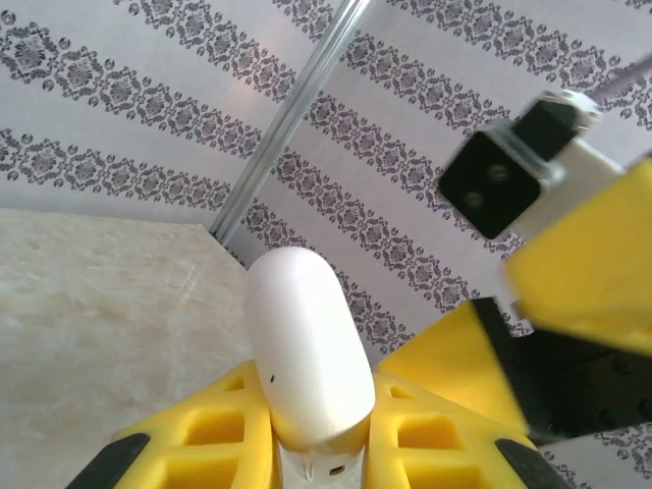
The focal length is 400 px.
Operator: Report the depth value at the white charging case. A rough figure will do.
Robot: 7 centimeters
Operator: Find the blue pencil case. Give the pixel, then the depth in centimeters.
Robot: not in frame
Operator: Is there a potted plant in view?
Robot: no
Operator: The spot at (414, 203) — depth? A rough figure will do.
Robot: 73 centimeters
